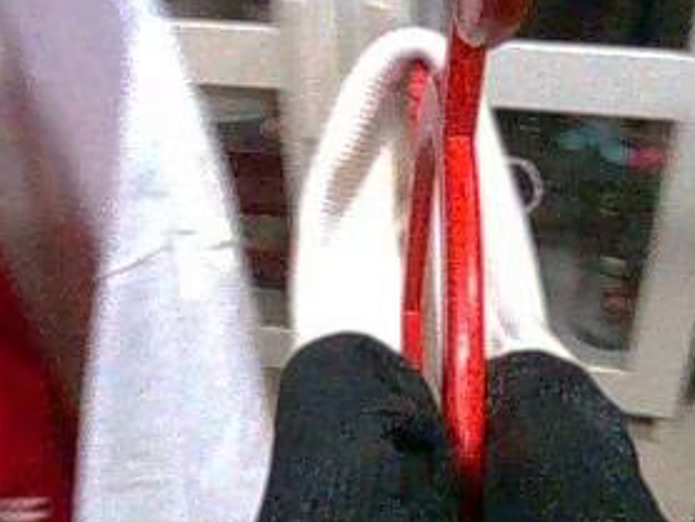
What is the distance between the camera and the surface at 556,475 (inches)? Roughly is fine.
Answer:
3 in
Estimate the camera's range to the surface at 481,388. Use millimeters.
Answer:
86 mm
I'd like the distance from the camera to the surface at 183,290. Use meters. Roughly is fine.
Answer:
0.32 m
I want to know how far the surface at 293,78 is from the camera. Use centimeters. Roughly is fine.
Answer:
96 cm
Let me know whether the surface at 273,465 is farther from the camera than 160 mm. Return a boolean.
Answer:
false
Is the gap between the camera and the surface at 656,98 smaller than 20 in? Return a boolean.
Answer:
false
